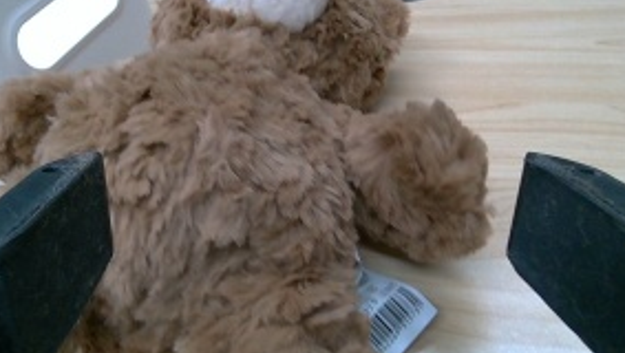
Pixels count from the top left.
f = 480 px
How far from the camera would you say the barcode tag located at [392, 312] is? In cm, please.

about 19.4 cm

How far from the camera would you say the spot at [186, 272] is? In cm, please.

about 14.5 cm

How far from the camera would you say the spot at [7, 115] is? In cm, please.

about 17.5 cm

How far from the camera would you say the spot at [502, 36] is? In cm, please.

about 33.1 cm

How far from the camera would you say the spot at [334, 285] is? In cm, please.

about 16.0 cm

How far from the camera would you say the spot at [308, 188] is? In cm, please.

about 16.6 cm

